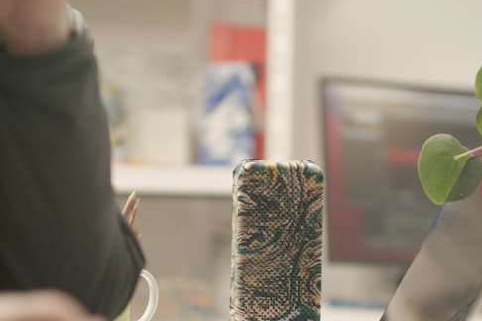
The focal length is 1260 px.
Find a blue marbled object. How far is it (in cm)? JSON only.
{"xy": [226, 115], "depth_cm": 223.7}
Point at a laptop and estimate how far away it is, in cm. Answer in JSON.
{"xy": [415, 296], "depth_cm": 103.1}
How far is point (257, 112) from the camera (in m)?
2.27
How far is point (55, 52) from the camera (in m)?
0.88
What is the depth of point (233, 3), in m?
2.46
